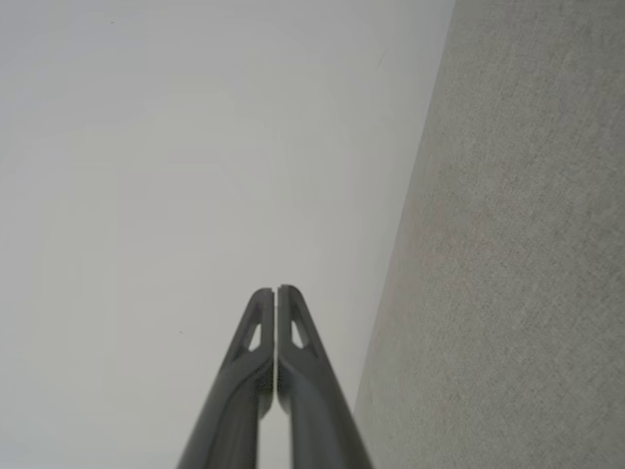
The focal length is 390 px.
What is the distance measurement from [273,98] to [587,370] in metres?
0.40

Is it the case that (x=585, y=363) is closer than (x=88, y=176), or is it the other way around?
(x=585, y=363)

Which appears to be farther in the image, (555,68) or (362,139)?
(362,139)

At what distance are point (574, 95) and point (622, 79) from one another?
25 millimetres

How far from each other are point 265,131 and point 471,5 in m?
0.26

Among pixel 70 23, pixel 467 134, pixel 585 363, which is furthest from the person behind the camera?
pixel 70 23

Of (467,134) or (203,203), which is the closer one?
(467,134)

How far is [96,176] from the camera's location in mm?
469

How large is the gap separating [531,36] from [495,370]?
18.9cm

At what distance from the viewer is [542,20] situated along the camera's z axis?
215 mm

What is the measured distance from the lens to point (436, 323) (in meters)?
0.32

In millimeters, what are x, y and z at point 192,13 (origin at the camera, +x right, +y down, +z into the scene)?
(-132, -246, 414)

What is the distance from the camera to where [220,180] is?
496 millimetres

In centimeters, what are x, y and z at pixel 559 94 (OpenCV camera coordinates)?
(12.0, -6.8, 20.0)

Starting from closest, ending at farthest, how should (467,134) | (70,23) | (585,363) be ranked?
1. (585,363)
2. (467,134)
3. (70,23)

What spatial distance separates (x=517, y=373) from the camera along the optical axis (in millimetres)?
220

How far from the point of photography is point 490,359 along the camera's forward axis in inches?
9.55

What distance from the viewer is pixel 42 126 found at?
0.44 meters

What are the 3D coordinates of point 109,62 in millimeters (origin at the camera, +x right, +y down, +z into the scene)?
(-232, -198, 420)

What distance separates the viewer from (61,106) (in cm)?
43.0

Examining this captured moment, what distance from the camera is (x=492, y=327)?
0.799 ft

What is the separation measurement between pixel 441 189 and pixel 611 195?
161mm

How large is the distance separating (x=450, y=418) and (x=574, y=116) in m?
0.21
